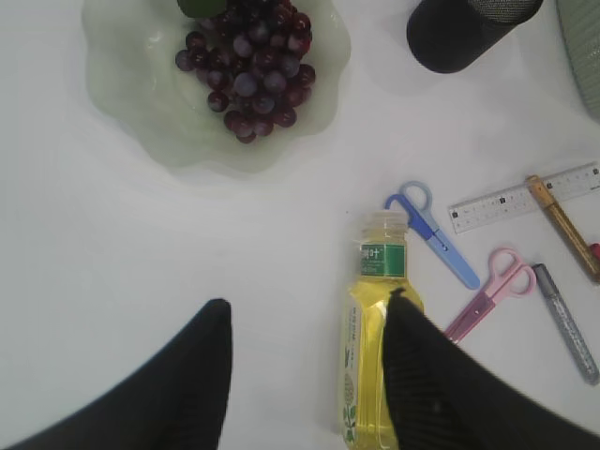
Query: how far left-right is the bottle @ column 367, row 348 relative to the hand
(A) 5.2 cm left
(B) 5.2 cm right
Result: (B)
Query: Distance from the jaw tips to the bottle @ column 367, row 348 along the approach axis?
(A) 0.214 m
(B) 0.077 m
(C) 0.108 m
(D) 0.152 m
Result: (A)
